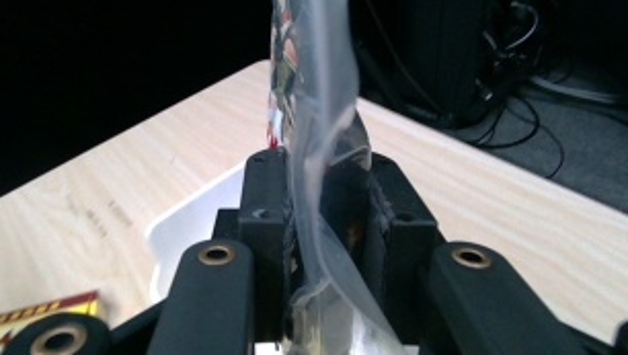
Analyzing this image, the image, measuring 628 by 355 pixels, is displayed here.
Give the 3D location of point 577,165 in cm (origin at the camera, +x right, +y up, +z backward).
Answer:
(77.5, 3.9, -139.3)

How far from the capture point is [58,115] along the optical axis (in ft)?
3.288

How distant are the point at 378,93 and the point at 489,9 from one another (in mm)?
488

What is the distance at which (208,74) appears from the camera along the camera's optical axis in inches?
47.90

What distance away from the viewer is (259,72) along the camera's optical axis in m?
0.642

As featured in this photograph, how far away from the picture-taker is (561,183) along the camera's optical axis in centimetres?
134.6

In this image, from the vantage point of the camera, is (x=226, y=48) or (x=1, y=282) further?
(x=226, y=48)

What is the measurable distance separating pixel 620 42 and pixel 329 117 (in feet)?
5.690

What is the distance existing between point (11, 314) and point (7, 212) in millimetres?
176

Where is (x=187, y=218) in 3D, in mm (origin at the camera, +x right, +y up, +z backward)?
(-95, -31, -328)

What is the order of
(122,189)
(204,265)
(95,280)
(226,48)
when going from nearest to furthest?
(204,265), (95,280), (122,189), (226,48)

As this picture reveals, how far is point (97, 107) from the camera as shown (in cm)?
105.3

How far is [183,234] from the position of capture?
1.083 ft

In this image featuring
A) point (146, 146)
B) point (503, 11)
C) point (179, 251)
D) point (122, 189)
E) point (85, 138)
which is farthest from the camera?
point (503, 11)

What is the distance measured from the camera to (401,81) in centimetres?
166.1

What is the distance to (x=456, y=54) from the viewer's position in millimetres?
1445

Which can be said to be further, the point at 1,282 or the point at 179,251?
the point at 1,282

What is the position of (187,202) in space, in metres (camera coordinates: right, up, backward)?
(-0.094, -0.018, -0.326)

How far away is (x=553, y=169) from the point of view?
1391 mm

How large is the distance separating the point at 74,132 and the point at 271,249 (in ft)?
3.730

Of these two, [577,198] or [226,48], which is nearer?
[577,198]

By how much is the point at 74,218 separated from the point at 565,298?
45.3cm

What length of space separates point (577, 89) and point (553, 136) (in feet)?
0.931
